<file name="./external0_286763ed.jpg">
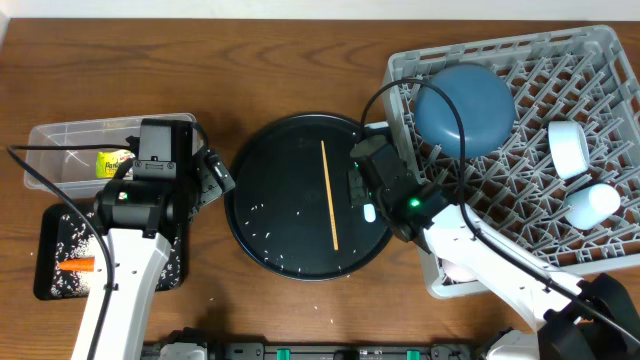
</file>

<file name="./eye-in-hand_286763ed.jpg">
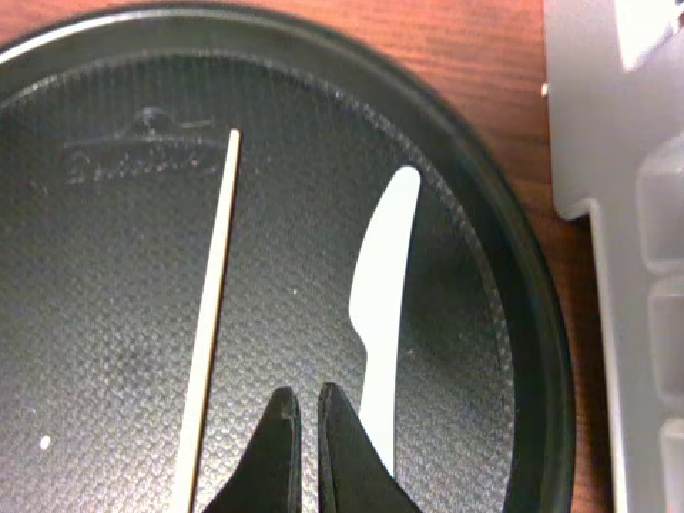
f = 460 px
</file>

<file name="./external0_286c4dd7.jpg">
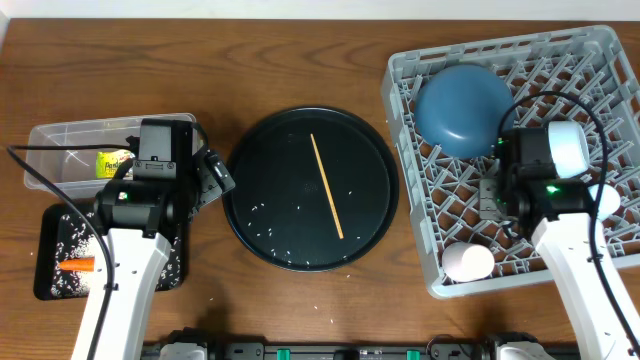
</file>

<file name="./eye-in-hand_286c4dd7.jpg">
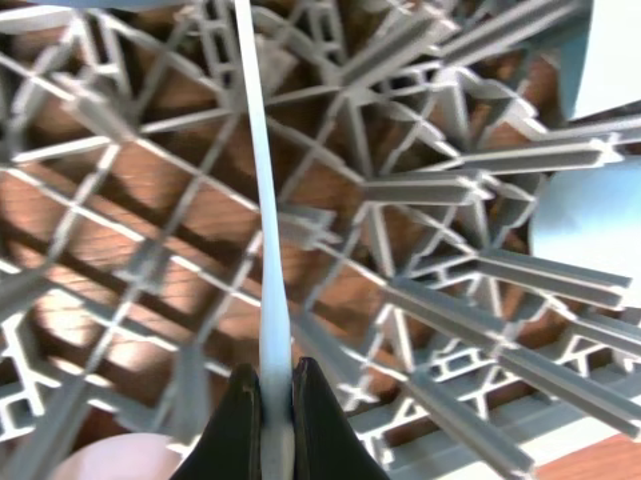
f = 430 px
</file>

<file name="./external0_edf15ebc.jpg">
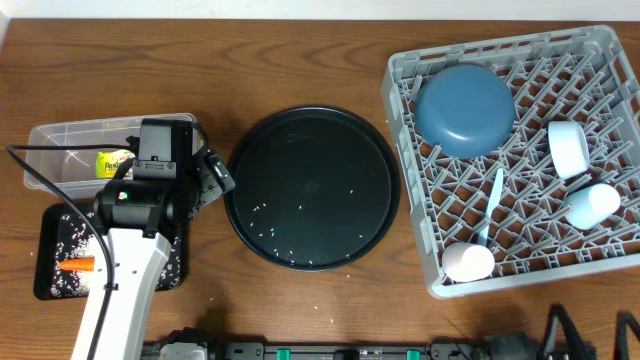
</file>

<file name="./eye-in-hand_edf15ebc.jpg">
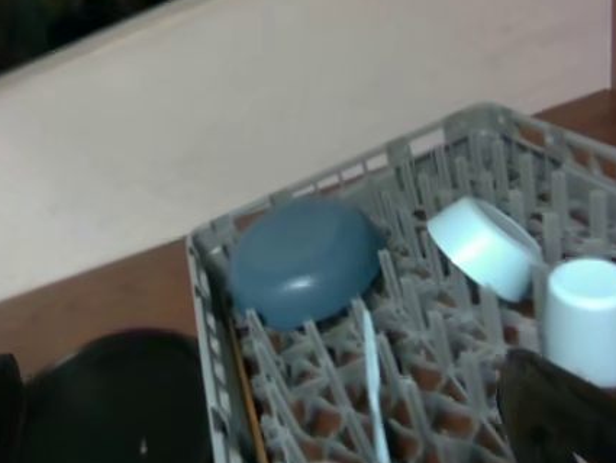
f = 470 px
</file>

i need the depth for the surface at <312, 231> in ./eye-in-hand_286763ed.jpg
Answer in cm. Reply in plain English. Roughly 21.7 cm from the viewpoint.
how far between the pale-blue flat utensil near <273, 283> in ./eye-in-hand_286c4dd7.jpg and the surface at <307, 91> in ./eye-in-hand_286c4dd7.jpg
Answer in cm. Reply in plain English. It's about 12.5 cm.
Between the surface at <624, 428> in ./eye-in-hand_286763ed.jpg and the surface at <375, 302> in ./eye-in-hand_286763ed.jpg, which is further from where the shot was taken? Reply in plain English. The surface at <375, 302> in ./eye-in-hand_286763ed.jpg is further away.
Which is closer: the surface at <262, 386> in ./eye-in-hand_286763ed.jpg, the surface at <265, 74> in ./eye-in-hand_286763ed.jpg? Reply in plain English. It's the surface at <262, 386> in ./eye-in-hand_286763ed.jpg.
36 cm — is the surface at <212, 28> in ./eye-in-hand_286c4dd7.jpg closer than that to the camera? Yes.
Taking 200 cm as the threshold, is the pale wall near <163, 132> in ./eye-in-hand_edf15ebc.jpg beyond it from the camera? No.
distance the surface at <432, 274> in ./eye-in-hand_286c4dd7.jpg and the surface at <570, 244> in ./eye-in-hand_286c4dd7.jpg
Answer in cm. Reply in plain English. That's roughly 6.5 cm.
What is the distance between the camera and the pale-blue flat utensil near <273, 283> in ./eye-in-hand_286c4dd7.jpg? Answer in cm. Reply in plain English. 10.5 cm or so.
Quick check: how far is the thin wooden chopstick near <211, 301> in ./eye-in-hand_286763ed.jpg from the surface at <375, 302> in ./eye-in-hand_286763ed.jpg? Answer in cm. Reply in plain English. approx 7.5 cm
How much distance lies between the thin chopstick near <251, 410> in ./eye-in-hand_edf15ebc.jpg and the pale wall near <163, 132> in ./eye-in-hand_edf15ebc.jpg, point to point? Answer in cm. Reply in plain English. Looks like 48.4 cm.
